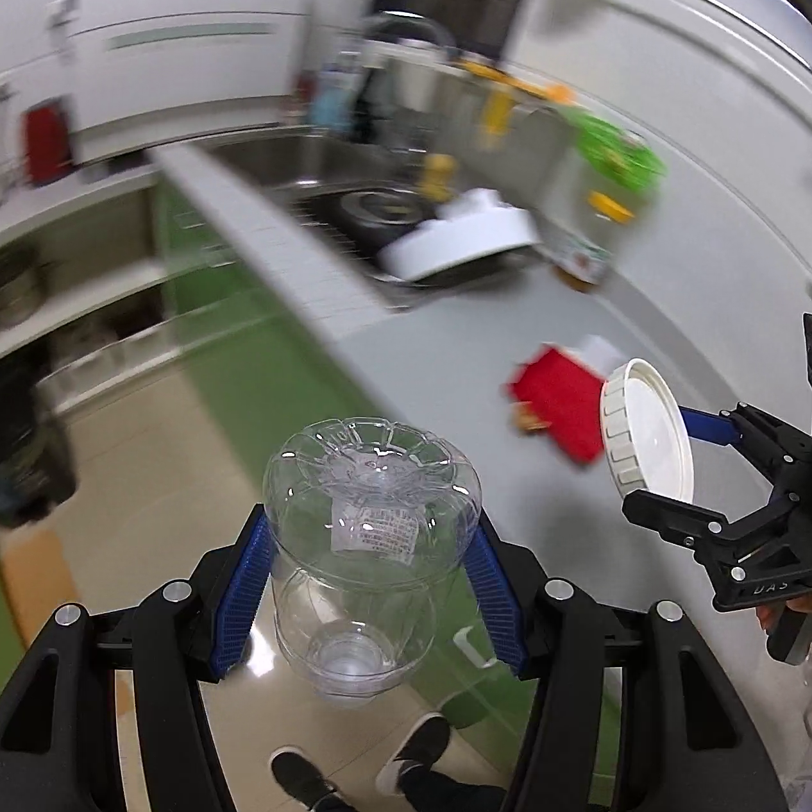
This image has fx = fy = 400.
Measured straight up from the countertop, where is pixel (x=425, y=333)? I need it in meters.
0.000 meters

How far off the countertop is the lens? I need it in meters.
0.284 meters

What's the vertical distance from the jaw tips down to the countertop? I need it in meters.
0.160 meters

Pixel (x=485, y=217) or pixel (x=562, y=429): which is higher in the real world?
Pixel (x=485, y=217)

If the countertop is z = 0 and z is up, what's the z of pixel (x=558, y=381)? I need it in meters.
0.037 meters

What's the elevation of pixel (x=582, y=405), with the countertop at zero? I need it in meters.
0.041 meters

